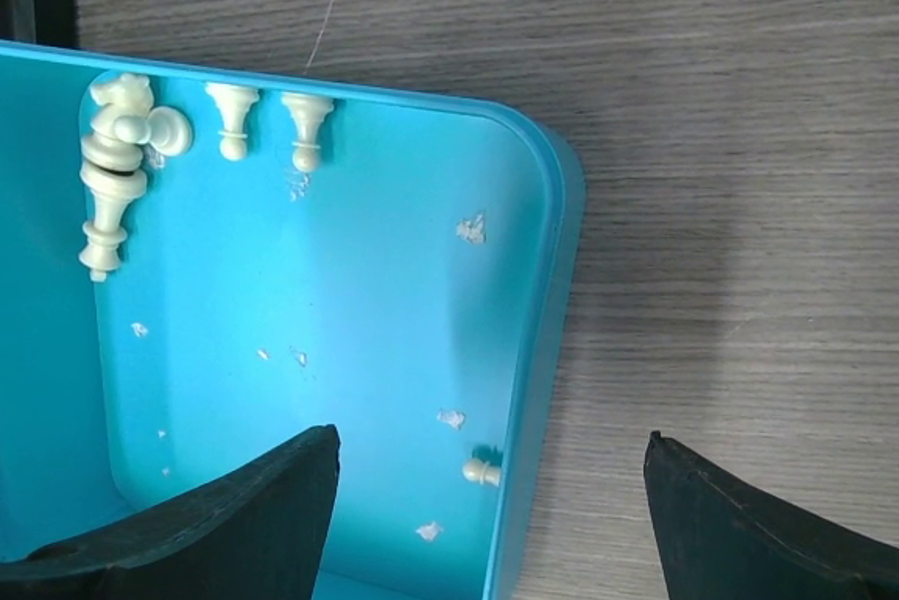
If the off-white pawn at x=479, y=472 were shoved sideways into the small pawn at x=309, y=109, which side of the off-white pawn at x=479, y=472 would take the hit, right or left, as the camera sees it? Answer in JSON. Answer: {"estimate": "left"}
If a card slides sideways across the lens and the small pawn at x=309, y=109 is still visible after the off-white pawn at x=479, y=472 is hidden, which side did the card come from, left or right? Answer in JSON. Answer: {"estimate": "right"}
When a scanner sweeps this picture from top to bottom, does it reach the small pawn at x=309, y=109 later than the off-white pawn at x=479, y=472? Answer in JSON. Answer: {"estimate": "no"}
